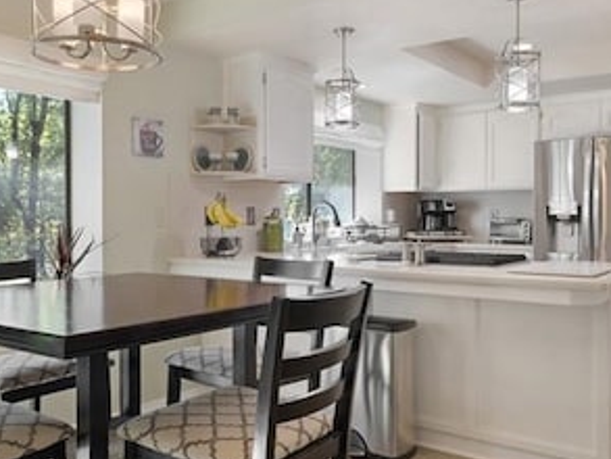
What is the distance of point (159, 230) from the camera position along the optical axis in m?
3.89

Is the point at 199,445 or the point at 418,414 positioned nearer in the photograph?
the point at 199,445

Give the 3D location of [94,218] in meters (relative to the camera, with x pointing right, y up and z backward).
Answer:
(-1.17, 0.07, -3.59)

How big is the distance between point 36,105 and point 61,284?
5.02 feet

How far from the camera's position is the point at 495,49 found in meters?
5.04

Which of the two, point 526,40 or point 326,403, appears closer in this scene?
point 326,403

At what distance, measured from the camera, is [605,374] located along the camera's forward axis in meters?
2.73

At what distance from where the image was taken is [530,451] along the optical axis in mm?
2912

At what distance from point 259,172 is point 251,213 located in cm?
52

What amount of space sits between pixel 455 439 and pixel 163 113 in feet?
7.92

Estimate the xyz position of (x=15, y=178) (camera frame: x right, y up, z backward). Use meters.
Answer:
(-1.56, 0.28, -3.46)

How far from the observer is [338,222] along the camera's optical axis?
19.6 feet

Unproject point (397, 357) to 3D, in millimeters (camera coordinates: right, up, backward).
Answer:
(421, -590, -3031)

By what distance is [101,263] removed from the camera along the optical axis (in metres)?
3.58

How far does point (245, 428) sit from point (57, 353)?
0.51 meters

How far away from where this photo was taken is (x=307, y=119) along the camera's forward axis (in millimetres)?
4414

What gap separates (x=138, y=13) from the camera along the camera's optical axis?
2033 millimetres

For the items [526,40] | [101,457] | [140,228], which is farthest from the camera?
[526,40]

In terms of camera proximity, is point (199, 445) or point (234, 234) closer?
point (199, 445)

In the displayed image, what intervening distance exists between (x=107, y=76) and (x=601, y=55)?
3506 mm

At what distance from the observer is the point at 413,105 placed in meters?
6.04

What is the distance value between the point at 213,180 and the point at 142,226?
0.66m

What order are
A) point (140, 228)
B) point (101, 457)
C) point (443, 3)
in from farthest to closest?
point (140, 228), point (443, 3), point (101, 457)
